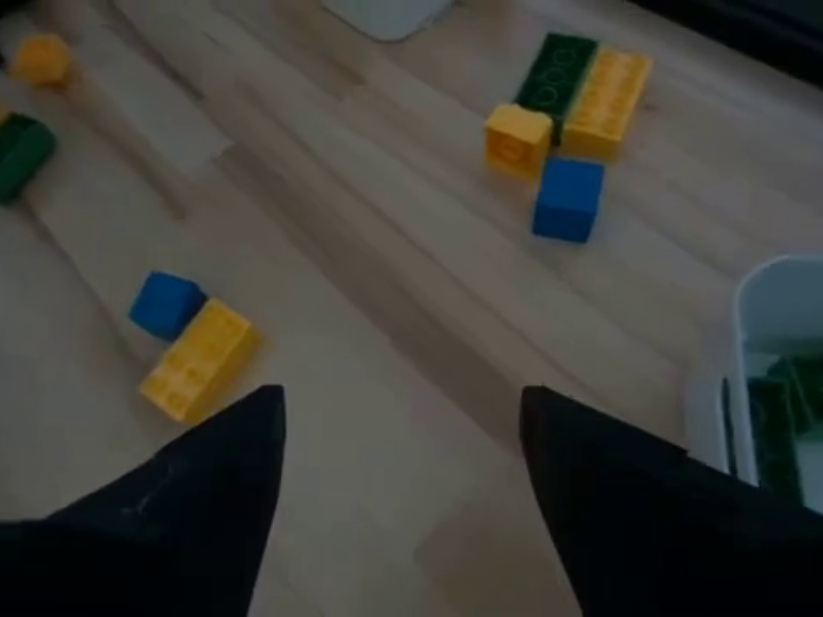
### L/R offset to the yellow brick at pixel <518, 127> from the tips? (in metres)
0.078 metres to the right

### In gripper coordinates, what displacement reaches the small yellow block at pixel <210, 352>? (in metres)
0.088 metres to the left; 0.068 metres down; 0.173 metres forward

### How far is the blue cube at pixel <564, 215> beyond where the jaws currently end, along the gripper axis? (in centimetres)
roughly 18.7 centimetres

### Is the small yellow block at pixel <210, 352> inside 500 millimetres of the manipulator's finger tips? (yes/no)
yes

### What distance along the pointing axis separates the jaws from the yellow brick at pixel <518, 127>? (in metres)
roughly 0.222 metres

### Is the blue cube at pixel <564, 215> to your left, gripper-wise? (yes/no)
no

